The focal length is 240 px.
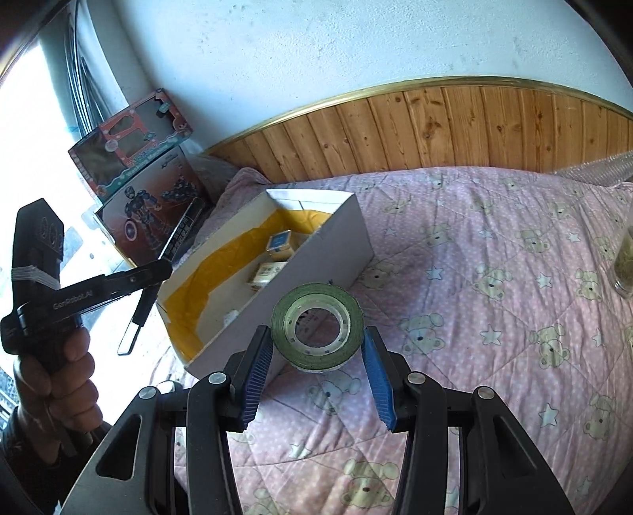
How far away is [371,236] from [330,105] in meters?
0.378

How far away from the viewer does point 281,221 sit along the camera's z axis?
508 mm

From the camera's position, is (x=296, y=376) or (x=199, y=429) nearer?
(x=199, y=429)

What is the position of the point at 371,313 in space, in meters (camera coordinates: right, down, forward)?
(0.075, 0.061, 0.319)

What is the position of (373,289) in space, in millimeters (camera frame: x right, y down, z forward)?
(83, 30, 347)

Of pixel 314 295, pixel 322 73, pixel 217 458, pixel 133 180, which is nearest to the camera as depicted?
pixel 217 458

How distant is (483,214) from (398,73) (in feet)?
1.180

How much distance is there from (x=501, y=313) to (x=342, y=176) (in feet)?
1.818

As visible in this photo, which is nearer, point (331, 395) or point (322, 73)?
point (331, 395)

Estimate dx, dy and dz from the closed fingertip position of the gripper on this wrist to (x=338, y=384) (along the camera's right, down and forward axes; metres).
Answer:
(0.025, 0.100, 0.135)

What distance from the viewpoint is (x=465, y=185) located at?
0.421m

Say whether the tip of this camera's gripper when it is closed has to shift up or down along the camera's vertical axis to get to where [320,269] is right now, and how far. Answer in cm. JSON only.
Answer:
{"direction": "up", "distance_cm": 3.5}

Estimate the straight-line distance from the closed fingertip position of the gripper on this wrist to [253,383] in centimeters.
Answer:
5.3

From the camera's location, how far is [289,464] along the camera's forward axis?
0.206 m

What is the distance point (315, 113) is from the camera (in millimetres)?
559

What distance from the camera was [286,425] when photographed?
24.5cm

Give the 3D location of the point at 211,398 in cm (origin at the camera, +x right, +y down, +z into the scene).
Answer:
(-3.4, 4.2, 6.7)

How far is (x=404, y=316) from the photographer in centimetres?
29.6

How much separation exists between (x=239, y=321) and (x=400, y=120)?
1.793ft

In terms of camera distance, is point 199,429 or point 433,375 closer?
point 199,429

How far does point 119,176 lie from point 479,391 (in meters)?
0.976

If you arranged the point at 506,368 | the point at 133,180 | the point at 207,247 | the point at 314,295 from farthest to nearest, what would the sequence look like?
the point at 133,180 > the point at 207,247 > the point at 506,368 > the point at 314,295

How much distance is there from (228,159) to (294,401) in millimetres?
876

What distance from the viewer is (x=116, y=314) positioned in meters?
0.672

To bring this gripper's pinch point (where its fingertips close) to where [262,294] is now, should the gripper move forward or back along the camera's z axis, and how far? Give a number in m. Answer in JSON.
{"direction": "forward", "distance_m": 0.119}

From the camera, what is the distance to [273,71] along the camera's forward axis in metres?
0.500

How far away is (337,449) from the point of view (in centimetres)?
20.6
